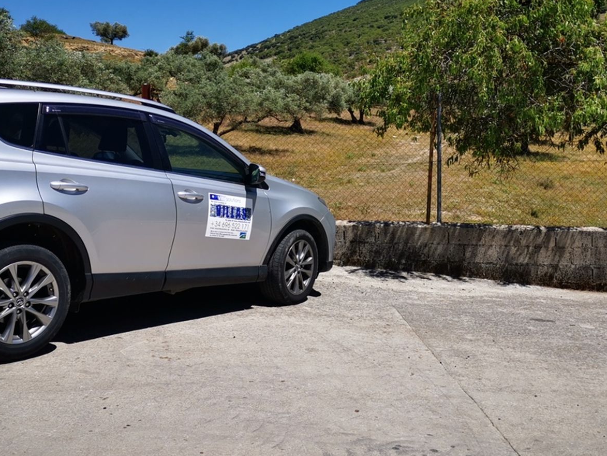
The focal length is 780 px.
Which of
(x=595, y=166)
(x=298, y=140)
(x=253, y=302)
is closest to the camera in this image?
(x=253, y=302)

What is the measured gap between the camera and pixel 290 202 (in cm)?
726

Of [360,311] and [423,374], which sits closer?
[423,374]

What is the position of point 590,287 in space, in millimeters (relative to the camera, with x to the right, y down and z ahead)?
(3513, 732, 9304)

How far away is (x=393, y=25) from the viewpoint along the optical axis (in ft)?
221

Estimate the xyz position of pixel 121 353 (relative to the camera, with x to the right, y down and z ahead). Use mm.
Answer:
(-1302, 901, 5822)

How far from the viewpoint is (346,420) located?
15.5ft

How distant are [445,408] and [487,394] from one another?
48 cm

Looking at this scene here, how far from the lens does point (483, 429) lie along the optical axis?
4719 mm

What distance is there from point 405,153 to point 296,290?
8.32m

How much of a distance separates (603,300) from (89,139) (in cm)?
602

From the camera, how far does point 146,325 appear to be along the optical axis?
6.61m

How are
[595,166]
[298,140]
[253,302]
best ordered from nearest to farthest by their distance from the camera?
[253,302] < [595,166] < [298,140]

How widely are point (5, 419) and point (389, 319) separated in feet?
12.2

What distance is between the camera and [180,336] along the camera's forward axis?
6346 mm

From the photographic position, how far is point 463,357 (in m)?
6.23

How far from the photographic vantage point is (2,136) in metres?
5.34

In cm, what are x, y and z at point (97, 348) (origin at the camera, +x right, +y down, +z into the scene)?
(-150, 87, 591)

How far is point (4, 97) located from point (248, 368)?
8.17ft

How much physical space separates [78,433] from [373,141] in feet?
37.5

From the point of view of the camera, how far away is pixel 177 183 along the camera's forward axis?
631cm

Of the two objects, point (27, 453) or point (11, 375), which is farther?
point (11, 375)

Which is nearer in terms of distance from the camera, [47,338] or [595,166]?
[47,338]
